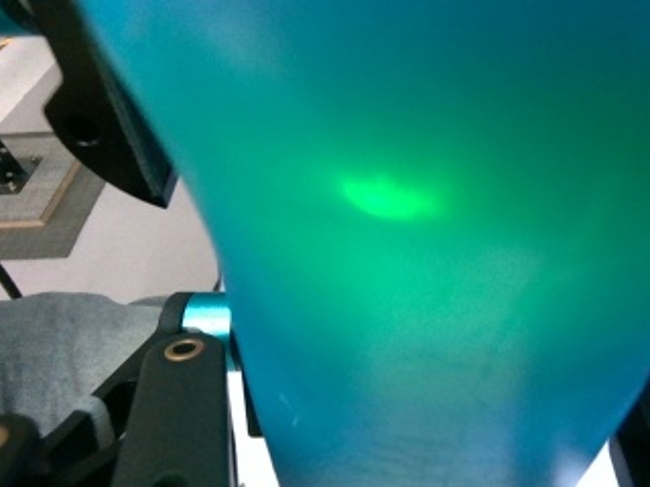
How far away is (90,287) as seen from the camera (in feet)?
4.209

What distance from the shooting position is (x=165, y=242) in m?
1.392

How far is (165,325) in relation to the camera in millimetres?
91

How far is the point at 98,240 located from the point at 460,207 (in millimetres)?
1546

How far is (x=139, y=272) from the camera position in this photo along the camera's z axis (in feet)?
4.295

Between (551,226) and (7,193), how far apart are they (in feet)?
6.220

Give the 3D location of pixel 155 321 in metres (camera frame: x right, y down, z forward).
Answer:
(-0.127, 0.059, 0.340)

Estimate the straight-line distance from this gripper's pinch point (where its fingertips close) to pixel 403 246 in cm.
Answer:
6.7

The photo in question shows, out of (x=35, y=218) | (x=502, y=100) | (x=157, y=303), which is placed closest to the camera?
(x=502, y=100)

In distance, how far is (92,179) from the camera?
163.8 centimetres

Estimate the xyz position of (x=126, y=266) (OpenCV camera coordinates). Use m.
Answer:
(-0.577, 0.069, 1.329)

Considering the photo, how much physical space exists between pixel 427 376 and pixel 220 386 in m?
0.032

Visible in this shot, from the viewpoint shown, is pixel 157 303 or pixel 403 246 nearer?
pixel 403 246

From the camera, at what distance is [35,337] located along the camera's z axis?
12.63 inches

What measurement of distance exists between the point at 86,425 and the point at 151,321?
284 mm

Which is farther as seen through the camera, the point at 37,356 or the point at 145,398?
the point at 37,356

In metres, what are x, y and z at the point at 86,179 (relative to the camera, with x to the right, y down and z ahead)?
(-0.853, -0.230, 1.636)

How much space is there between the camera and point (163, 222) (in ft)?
4.777

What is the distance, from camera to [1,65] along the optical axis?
237.4cm

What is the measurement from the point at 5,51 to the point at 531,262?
3182 mm

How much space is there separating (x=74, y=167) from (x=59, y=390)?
1.613 metres

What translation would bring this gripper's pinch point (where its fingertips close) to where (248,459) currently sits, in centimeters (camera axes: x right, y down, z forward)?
(-5.3, 9.7, 10.5)

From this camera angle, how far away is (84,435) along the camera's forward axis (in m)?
0.072

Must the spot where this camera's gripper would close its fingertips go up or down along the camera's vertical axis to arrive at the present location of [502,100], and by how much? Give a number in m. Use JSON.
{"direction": "up", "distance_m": 0.021}

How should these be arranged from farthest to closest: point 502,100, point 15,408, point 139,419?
point 15,408 > point 139,419 > point 502,100

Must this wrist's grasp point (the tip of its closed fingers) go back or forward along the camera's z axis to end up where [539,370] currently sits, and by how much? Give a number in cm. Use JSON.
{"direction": "back", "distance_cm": 5.9}

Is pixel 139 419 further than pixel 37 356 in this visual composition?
No
